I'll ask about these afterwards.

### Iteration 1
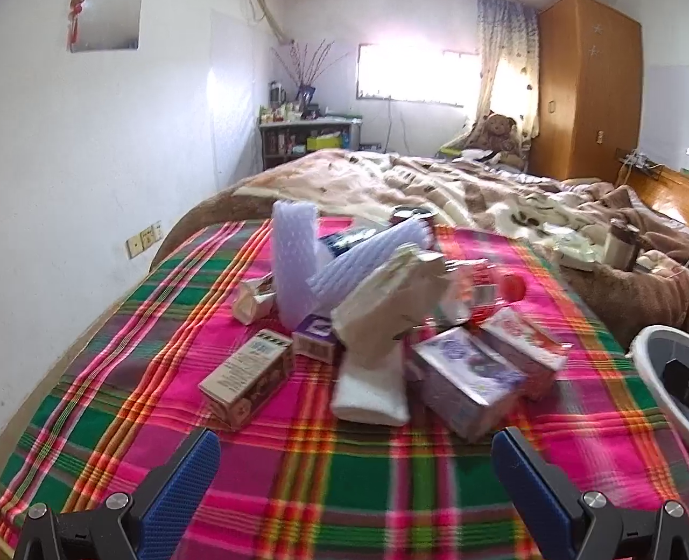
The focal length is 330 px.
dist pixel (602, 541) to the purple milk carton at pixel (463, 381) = 6.0 inches.
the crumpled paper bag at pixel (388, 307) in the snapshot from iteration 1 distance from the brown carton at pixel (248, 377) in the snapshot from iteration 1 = 4.0 inches.
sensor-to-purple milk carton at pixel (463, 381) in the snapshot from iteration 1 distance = 7.3 inches.

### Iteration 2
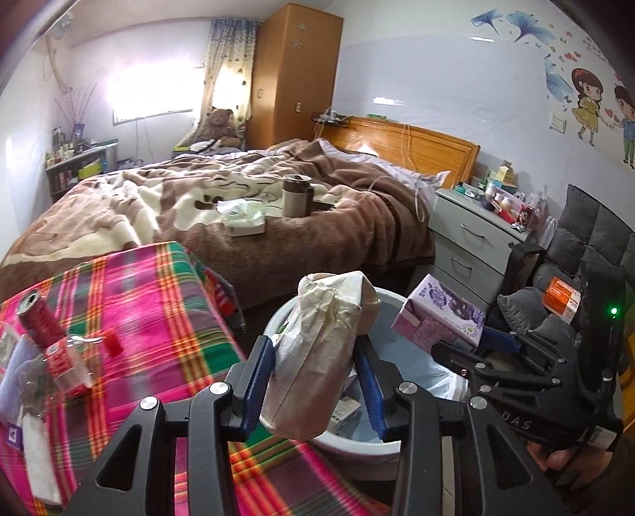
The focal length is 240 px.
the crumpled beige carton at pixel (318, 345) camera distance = 3.8 inches.
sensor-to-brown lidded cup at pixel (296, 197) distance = 26.7 inches.

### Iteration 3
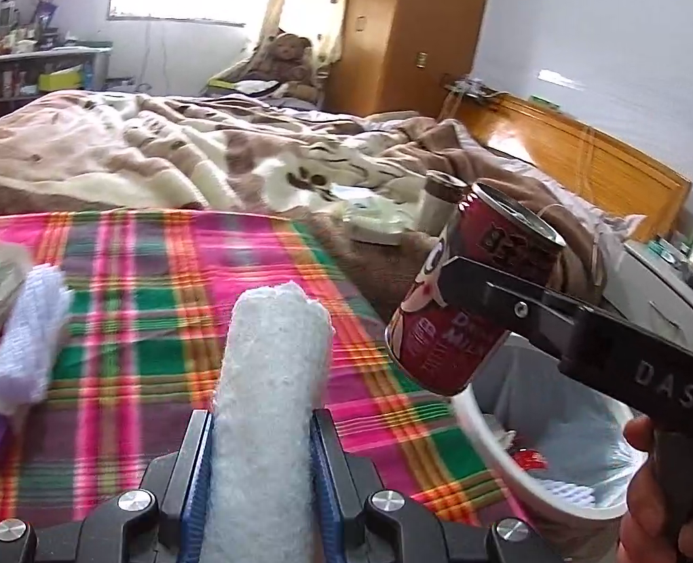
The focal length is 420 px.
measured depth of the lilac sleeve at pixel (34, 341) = 7.5 inches.

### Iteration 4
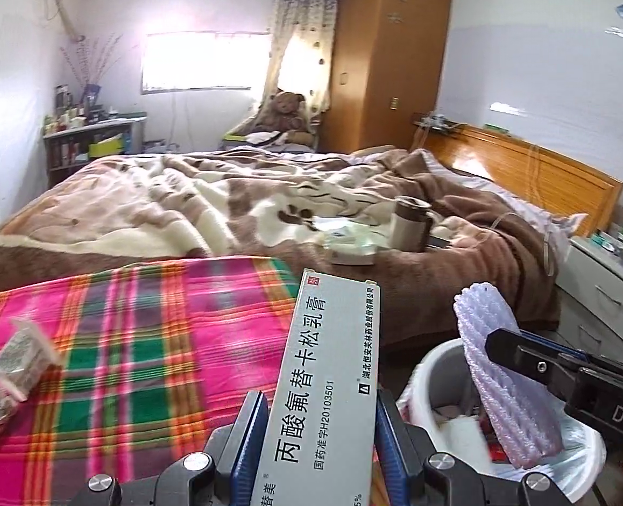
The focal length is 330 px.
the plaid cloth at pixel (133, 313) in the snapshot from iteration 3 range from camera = 11.8 inches.
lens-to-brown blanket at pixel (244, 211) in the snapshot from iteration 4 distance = 32.3 inches.
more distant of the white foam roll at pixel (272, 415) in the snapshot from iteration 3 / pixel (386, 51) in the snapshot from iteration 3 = Pixel (386, 51) in the snapshot from iteration 3.
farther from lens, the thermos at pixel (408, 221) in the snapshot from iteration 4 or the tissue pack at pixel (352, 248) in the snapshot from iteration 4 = The thermos.
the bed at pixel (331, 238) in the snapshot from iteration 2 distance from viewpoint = 26.4 inches.
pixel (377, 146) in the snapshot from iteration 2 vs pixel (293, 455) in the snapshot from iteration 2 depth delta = 49.2 inches.
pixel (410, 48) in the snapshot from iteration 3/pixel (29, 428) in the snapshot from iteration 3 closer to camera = Pixel (29, 428) in the snapshot from iteration 3.
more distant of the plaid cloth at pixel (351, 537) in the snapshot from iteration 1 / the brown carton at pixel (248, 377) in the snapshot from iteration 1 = The brown carton.
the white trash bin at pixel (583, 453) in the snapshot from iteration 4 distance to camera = 8.5 inches.
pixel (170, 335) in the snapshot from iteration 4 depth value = 12.4 inches.
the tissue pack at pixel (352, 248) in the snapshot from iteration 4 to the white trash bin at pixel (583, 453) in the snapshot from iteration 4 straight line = 20.8 inches.
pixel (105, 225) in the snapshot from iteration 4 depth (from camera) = 26.7 inches.
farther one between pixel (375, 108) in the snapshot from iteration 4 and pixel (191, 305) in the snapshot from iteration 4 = Pixel (375, 108) in the snapshot from iteration 4.
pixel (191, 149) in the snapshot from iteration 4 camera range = 95.7 inches.
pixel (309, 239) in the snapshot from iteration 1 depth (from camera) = 10.6 inches.
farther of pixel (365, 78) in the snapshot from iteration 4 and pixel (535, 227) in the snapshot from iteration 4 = Pixel (365, 78) in the snapshot from iteration 4.
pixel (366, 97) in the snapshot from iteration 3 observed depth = 83.0 inches.
